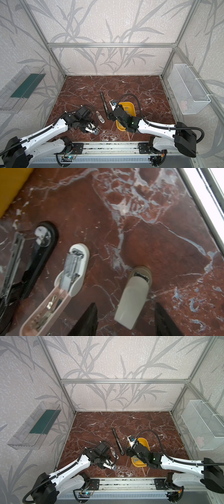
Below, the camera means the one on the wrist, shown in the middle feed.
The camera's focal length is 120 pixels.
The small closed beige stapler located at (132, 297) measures 2.3 centimetres across.
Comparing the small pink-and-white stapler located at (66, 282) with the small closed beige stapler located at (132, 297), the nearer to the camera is the small closed beige stapler.
